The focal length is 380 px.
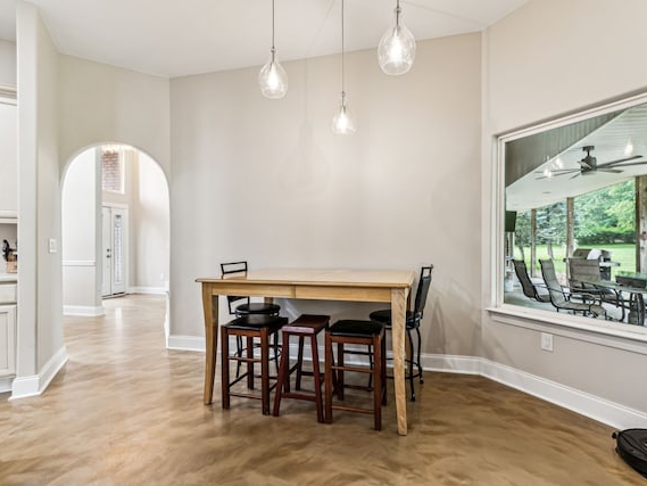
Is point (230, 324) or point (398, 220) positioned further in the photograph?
point (398, 220)

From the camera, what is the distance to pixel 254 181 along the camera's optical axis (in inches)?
156

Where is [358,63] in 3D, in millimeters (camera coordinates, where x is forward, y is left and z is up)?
(3625, -343, 1736)

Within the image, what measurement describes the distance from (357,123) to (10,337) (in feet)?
11.2

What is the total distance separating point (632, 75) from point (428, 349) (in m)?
2.51

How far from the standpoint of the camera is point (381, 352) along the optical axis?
263cm

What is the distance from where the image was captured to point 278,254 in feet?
12.7

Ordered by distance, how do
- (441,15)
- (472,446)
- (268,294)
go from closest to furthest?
(472,446) → (268,294) → (441,15)

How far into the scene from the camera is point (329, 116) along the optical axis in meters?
3.71

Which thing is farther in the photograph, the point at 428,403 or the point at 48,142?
the point at 48,142

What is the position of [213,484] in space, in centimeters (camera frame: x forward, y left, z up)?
(182, 53, -116)

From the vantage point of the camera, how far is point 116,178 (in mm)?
8619

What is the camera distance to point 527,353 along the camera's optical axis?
2931mm

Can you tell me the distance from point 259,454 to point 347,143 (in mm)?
2717

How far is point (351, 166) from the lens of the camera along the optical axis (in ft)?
12.0

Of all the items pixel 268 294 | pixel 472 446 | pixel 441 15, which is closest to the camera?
pixel 472 446

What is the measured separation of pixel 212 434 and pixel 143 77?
3.64 metres

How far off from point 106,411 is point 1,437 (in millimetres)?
548

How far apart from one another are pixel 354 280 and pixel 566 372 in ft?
5.54

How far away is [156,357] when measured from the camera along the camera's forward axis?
3.88m

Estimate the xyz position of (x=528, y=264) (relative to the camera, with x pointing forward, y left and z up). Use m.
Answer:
(3.09, -1.71, -0.18)

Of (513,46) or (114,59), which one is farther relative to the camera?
(114,59)

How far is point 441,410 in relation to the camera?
8.49ft
